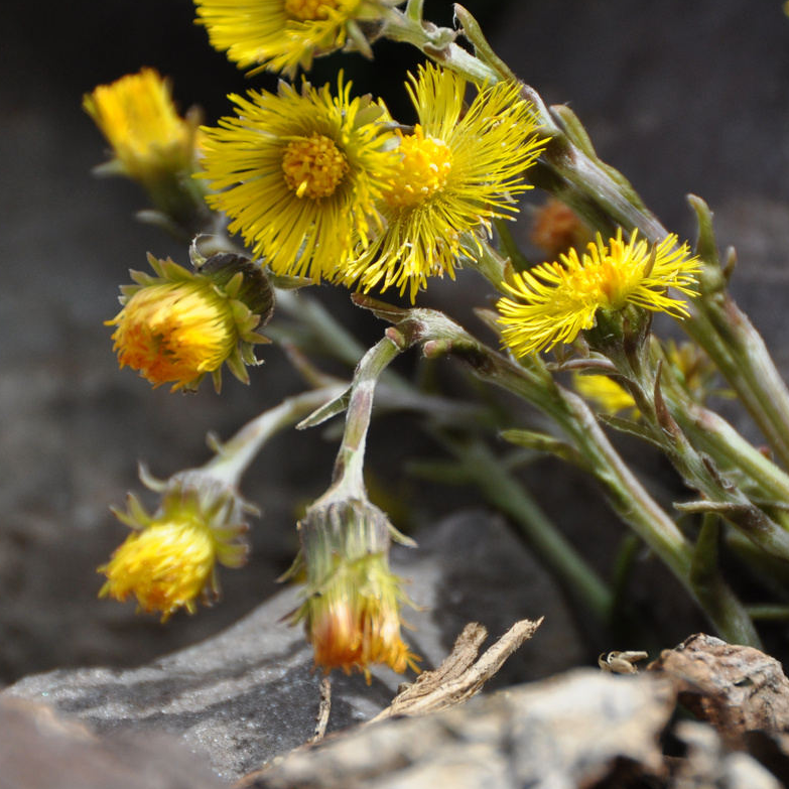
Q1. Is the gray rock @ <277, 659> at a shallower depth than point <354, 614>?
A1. No.

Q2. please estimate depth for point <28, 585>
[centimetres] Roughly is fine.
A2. 30

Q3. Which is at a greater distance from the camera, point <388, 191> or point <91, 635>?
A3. point <91, 635>

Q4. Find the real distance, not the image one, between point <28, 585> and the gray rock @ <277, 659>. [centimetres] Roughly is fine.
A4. 10

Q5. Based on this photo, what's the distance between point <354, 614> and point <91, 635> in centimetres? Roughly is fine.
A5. 14

